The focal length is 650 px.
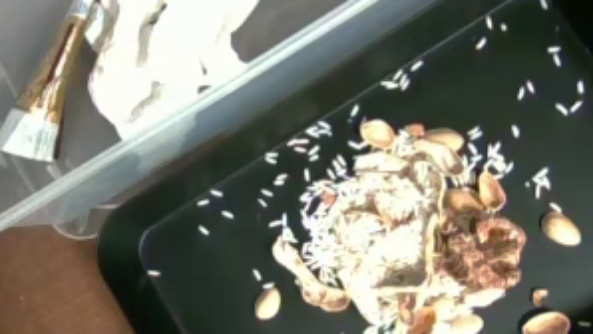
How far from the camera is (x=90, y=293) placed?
0.35m

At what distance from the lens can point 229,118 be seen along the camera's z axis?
321 millimetres

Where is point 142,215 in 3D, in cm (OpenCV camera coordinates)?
(-8.3, 2.6, 34.0)

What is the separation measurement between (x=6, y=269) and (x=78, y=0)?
159 mm

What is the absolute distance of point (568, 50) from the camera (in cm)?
34.7

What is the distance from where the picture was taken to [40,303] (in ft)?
1.16

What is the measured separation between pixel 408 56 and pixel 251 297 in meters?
0.15

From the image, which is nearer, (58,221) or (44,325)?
(58,221)

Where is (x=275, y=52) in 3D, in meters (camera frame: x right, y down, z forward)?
(-0.009, -0.045, 0.261)

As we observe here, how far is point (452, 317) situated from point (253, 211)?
0.11 m

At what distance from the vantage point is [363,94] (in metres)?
0.35

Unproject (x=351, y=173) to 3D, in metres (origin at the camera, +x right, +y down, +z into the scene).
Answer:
(0.027, 0.004, 0.344)

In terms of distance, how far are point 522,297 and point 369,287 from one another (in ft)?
0.24

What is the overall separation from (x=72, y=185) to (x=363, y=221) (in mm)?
149

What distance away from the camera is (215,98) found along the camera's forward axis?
266mm

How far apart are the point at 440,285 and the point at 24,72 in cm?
25.9

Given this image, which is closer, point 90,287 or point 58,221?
point 58,221

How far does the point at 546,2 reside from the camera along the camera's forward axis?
0.35 m

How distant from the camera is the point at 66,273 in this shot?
0.35 m

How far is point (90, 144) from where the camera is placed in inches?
13.85

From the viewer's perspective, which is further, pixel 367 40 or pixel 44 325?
pixel 44 325
